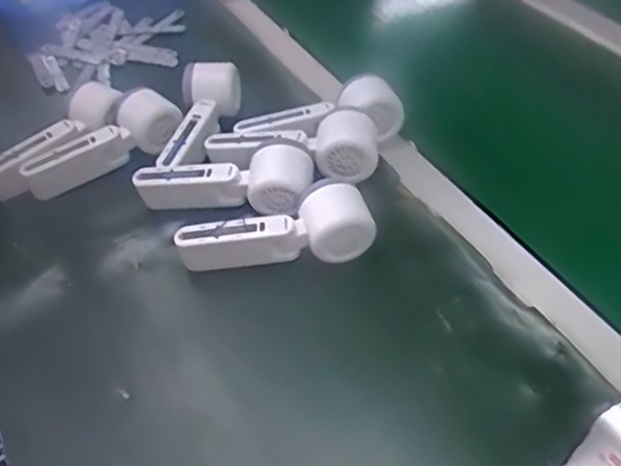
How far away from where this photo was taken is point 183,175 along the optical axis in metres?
0.544

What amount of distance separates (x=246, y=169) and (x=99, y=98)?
0.174m

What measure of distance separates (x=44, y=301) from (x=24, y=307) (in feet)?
0.053

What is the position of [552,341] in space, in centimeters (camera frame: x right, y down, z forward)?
(18.3, 8.2, 47.4)

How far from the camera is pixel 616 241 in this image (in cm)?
75.4

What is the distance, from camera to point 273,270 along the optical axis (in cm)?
52.8

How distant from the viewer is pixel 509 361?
1.537 feet

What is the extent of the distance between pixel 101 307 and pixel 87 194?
159 millimetres

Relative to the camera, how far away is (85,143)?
57.1cm

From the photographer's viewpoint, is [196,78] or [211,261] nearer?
[211,261]

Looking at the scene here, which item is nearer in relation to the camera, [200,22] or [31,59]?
[31,59]

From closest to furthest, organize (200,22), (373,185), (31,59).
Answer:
(373,185)
(31,59)
(200,22)

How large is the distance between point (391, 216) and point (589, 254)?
0.332m

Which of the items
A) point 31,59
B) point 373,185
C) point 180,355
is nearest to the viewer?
point 180,355

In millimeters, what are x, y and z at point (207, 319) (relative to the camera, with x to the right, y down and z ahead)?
(-87, 73, 513)

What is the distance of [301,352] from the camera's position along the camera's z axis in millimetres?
489

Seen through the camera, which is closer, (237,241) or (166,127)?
(237,241)

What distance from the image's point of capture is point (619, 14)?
1.249 meters

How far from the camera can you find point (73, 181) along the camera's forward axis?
599 millimetres

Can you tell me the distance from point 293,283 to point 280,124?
0.529ft

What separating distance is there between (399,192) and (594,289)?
1.131ft

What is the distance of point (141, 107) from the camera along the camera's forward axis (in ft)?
1.939

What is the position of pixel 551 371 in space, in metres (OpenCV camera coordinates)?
(0.178, 0.103, 0.462)
